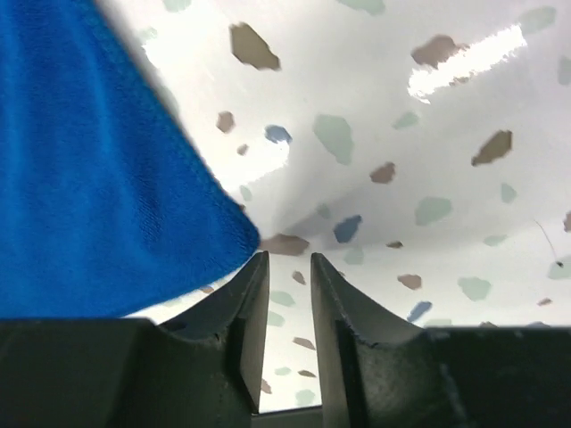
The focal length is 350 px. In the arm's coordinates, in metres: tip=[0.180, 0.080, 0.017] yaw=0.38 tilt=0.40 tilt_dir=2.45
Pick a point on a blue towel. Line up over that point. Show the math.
Blue towel: pixel (118, 222)
Spot straight below the gripper: (294, 245)
Error right in the picture ≈ -0.087 m
Error up in the picture ≈ 0.004 m
Picture right, in the arm's axes = (cos(yaw), sin(yaw)) = (cos(0.38), sin(0.38)) = (0.929, 0.371)
Picture up, in the arm's axes = (-sin(yaw), cos(yaw)) = (-0.371, 0.929)
Move = error right * picture right + error up * picture up = -0.087 * (0.929, 0.371) + 0.004 * (-0.371, 0.929) = (-0.082, -0.029) m
New position = tip + move = (0.180, 0.080) + (-0.082, -0.029) = (0.098, 0.051) m
Length of the move = sqrt((-0.082)^2 + (-0.029)^2) = 0.087 m
Lined up before the move (within 0.02 m)? 0.087 >= 0.02, so no
